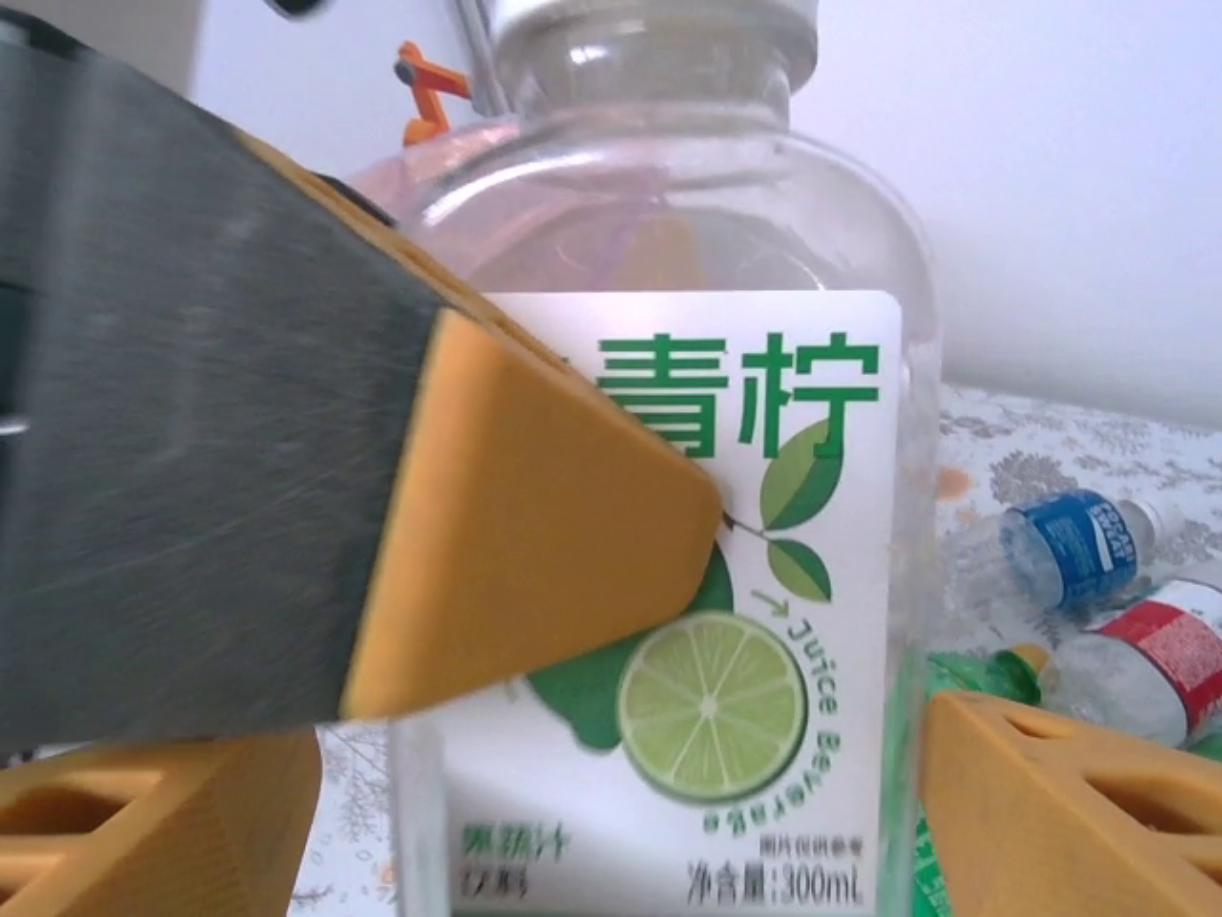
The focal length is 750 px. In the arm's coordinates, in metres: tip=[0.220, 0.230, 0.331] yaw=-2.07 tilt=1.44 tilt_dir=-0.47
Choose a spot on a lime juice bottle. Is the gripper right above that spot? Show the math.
Lime juice bottle: at (764, 574)
Going straight down, the gripper lands at: (617, 731)
Offset right in the image ≈ 0.022 m
Offset up in the image ≈ 0.006 m
Image right, in the arm's axes = (cos(yaw), sin(yaw)) = (cos(-2.07), sin(-2.07)) = (-0.479, -0.878)
Image up, in the arm's axes = (-sin(yaw), cos(yaw)) = (0.878, -0.479)
Move = offset right * image right + offset up * image up = 0.022 * (-0.479, -0.878) + 0.006 * (0.878, -0.479) = (-0.005, -0.022) m
New position = tip + move = (0.220, 0.230) + (-0.005, -0.022) = (0.215, 0.208) m
Distance to move = sqrt((-0.005)^2 + (-0.022)^2) = 0.023 m
Lined up (within 0.02 m)? 0.023 >= 0.02, so no
